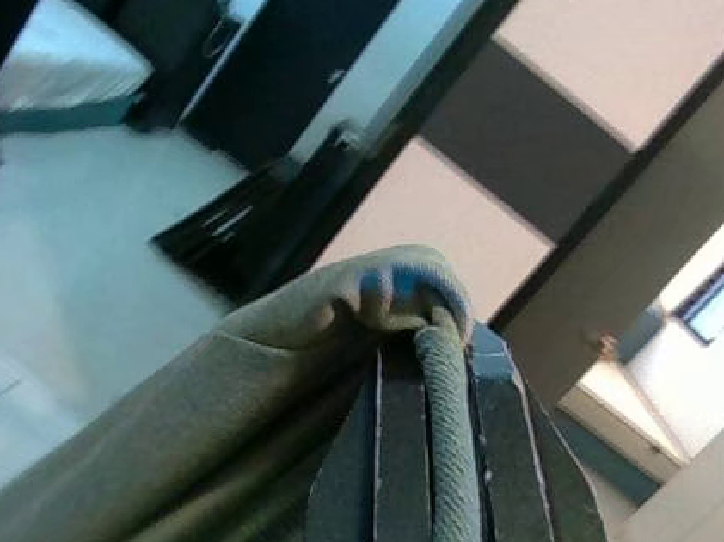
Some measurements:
For the spot at pixel column 363, row 319 and the spot at pixel column 420, row 501, how much farther from the camera is the first?
=> Roughly 2.4 centimetres farther from the camera.
Which object lies further away from the lens, the spot at pixel column 573, row 515 or the spot at pixel column 241, row 451?
=> The more distant is the spot at pixel column 241, row 451.
Distance of the spot at pixel column 363, row 319 relative to the spot at pixel column 420, row 501?
=> My estimate is 3.0 centimetres.
How far from the camera would you say the spot at pixel column 214, row 517 is?
=> 9.7 centimetres.
